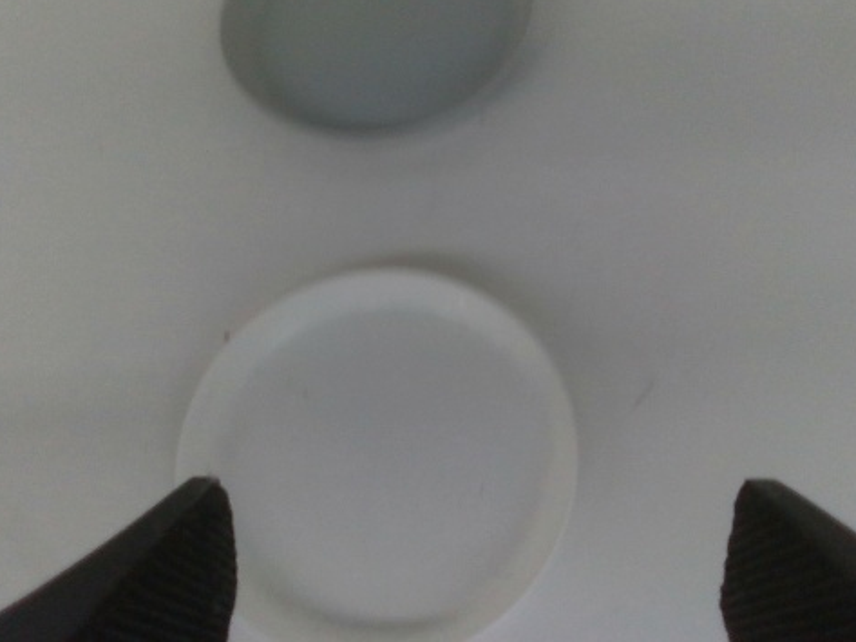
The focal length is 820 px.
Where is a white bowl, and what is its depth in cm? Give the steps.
Position in the image: (380, 442)
Endpoints: (176, 454), (576, 454)
Size in the image = 576 - 176 = 400 px
True size ≈ 19.6 cm
Distance = focal length · true size / size in the image = 820 · 19.6 / 400 = 40.2 cm
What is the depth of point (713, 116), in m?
0.44
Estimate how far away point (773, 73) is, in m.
0.44
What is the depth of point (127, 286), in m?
0.45
